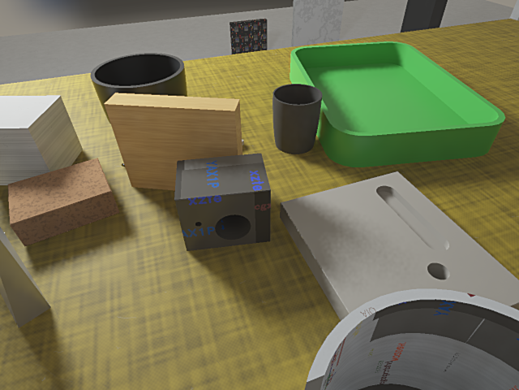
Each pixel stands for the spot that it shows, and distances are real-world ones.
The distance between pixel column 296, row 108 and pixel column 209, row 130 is 0.10 meters.
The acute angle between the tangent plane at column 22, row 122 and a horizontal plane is 0°.
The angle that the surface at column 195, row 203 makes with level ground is 90°.
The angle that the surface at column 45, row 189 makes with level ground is 0°.
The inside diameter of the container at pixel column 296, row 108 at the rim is 0.05 meters.
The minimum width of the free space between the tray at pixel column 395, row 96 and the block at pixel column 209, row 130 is 0.10 meters.
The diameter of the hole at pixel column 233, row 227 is 0.03 meters.
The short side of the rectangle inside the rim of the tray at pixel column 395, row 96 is 0.17 meters.
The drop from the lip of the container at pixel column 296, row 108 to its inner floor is 0.05 meters.
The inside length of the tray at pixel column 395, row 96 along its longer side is 0.24 meters.
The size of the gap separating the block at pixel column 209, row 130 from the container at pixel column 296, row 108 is 0.06 meters.
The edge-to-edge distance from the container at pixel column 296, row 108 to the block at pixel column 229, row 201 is 0.08 meters.
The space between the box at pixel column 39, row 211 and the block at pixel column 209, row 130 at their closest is 0.02 meters.
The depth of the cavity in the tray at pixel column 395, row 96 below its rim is 0.03 meters.
